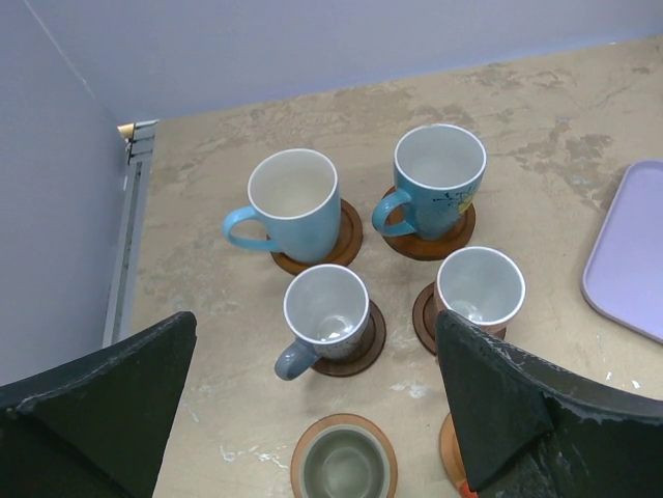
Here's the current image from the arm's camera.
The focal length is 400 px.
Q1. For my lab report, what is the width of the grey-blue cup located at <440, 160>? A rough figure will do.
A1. 0.08m

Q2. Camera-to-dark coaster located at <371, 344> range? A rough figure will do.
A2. 0.39m

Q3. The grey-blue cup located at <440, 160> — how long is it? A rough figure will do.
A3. 0.11m

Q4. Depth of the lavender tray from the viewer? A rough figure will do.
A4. 0.40m

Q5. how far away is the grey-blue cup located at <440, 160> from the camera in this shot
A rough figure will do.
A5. 0.41m

